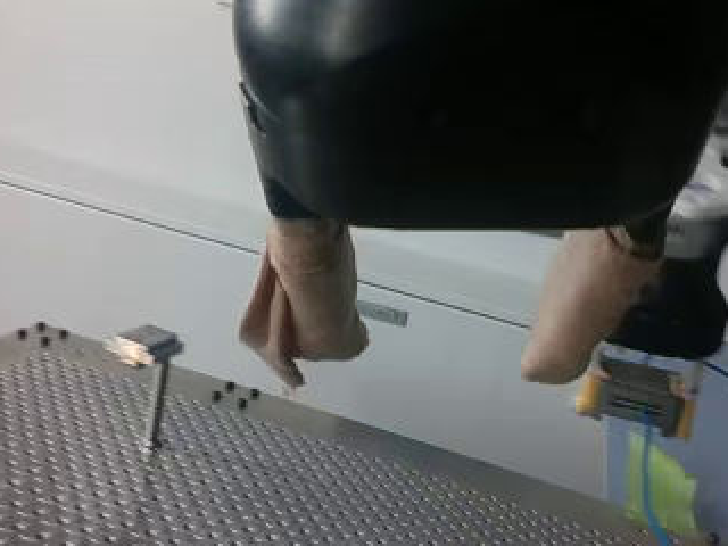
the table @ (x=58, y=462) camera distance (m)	0.583
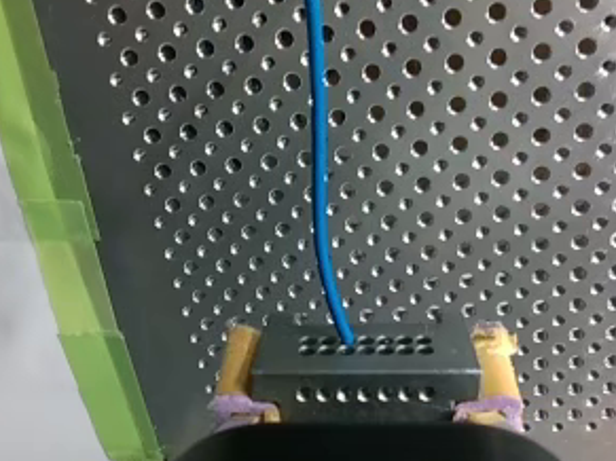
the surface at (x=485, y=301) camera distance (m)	0.359
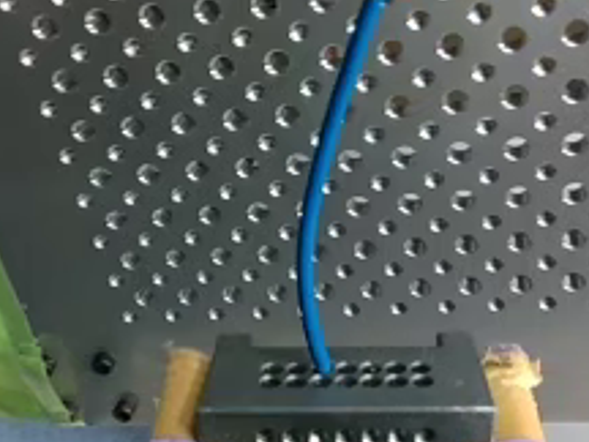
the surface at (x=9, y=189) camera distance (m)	0.340
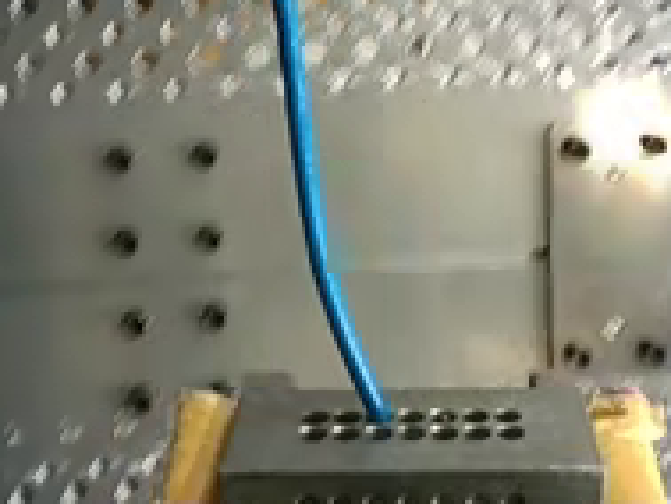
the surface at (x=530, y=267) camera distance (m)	0.416
